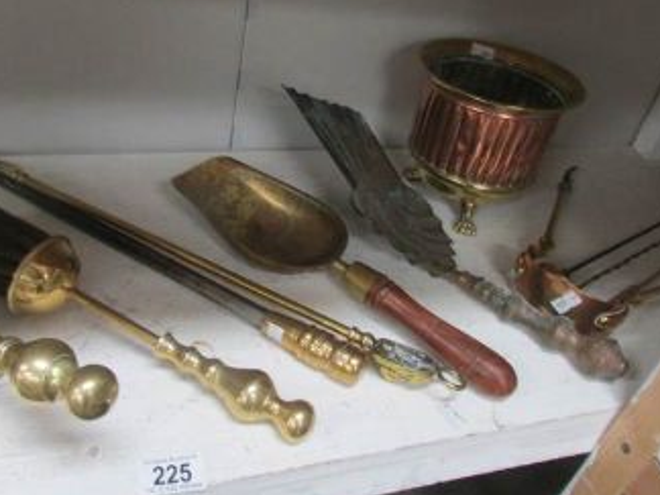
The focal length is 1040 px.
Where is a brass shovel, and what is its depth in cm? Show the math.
Position in the image: (320, 243)
Opposite edges: (190, 170), (516, 386)
Span in pixels = sqrt((516 - 190)**2 + (386 - 170)**2) = 391 px
True span ~ 34.6 cm
Distance = focal length * true span / span in pixels = 1040 * 34.6 / 391 = 92.0 cm
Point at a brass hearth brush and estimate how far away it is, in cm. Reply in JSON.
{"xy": [53, 286], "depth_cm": 78.1}
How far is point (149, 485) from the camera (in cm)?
71.4
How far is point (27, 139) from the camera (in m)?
0.954
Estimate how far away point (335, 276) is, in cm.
89.2
